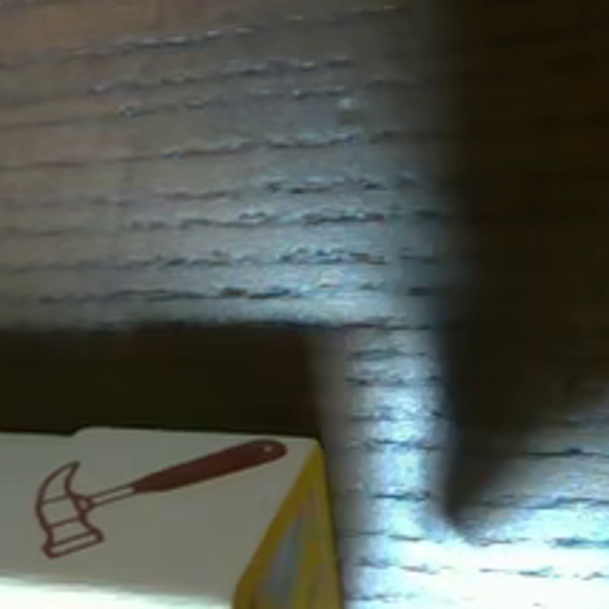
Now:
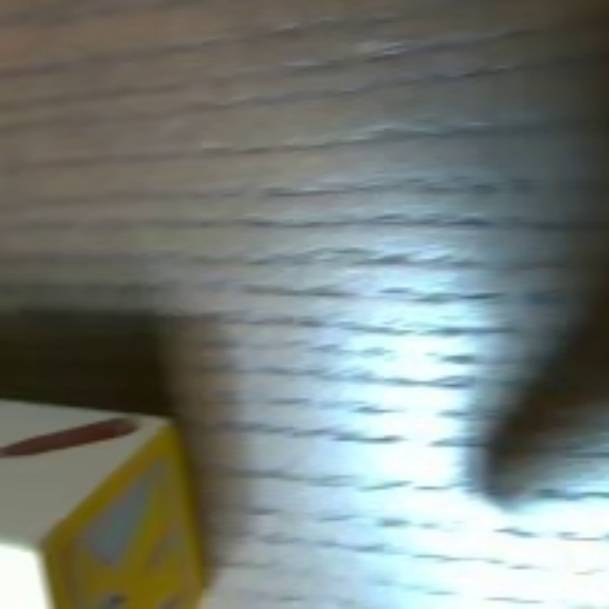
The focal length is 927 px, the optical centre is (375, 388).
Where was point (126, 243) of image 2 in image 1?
[274, 240]
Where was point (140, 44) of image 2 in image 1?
[311, 8]
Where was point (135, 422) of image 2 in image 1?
[279, 445]
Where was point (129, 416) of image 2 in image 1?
[267, 438]
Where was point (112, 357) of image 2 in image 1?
[244, 371]
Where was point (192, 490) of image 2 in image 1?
[330, 516]
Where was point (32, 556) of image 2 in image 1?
out of view
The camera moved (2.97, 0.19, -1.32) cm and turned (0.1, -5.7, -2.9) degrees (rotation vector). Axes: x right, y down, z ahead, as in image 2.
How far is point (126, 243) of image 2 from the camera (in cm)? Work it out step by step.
Same point in image 1: (274, 240)
Lens distortion: small
Corrected for the turn = (274, 240) rotated by (-0.1, 5.7, 2.9) degrees = (374, 240)
Disparity in x = 374 − 126 = 248 px
Pixels from centre = 374 − 375 = -1 px
Depth = (focal length × move right − pixels from centre × move ahead) / disparity = (927 × 2.97 − (-1) × (-1.32)) / 248 = (2753.19 − 1.32) / 248 = 2751.87 / 248 = 11.1 cm
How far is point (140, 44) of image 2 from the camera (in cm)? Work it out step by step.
Same point in image 1: (311, 8)
Lens distortion: small
Corrected for the turn = (311, 8) rotated by (-0.1, 5.7, 2.9) degrees = (423, 10)
Disparity in x = 423 − 140 = 283 px
Pixels from centre = 423 − 375 = 48 px
Depth = (focal length × move right − pixels from centre × move ahead) / disparity = (927 × 2.97 − 48 × (-1.32)) / 283 = (2753.19 − (-63.36)) / 283 = 2816.55 / 283 = 10.0 cm
